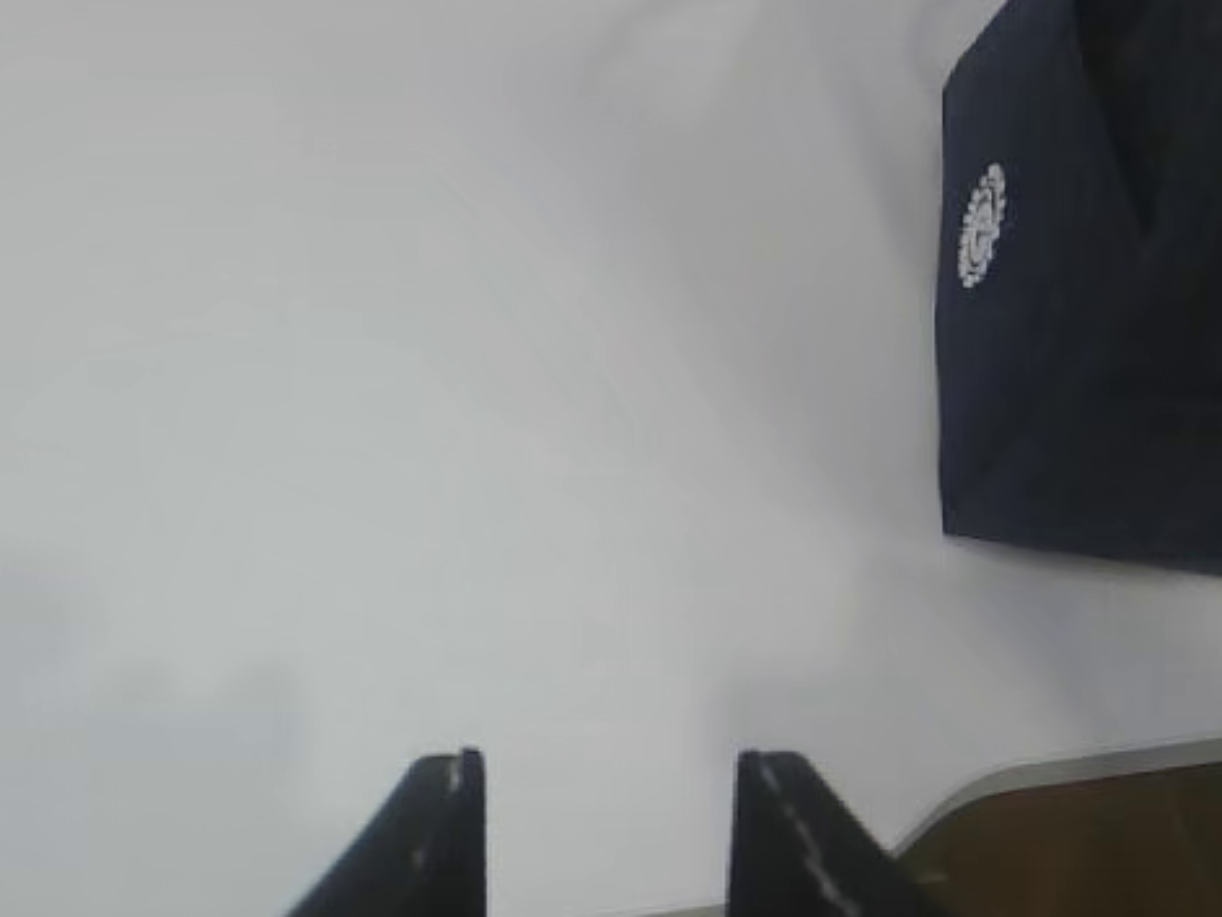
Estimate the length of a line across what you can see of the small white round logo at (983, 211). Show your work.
Actual size ≈ 3.7 cm
Edges: (969, 289), (992, 164)
Apparent size = √((992 − 969)² + (289 − 164)²) = 127 px
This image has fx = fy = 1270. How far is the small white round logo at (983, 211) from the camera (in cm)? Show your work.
Depth = focal length × actual size ÷ apparent size = 1270 × 3.7 ÷ 127 = 37.0 cm
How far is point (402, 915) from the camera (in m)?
0.087
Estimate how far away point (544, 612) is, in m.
0.383
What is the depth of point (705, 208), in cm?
48.4
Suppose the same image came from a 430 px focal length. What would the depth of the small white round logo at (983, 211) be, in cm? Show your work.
Depth = focal length × actual size ÷ apparent size = 430 × 3.7 ÷ 127 = 12.5 cm
